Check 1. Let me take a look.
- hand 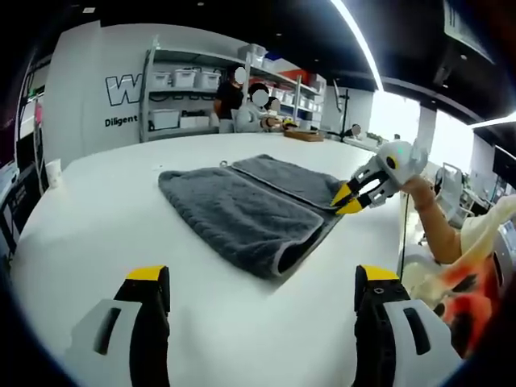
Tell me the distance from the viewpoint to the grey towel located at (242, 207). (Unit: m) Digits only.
0.271
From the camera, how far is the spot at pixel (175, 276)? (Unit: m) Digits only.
0.149
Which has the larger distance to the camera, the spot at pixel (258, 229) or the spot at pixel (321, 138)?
spot at pixel (321, 138)
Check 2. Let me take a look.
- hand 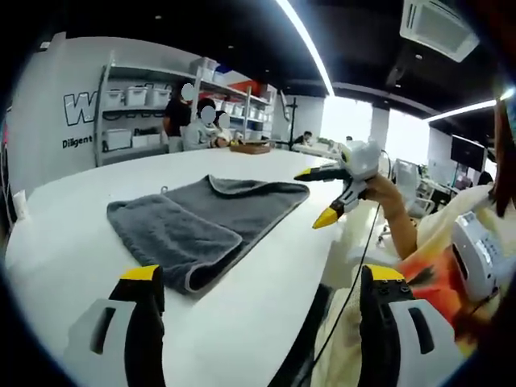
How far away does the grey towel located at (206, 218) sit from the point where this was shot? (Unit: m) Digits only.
0.351
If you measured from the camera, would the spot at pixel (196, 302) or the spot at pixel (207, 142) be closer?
spot at pixel (196, 302)
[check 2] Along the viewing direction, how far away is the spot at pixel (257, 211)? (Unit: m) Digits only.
0.410
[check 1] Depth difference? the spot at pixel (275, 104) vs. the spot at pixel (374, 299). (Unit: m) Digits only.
1.996
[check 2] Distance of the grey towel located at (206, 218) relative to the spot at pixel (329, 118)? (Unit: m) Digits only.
5.924
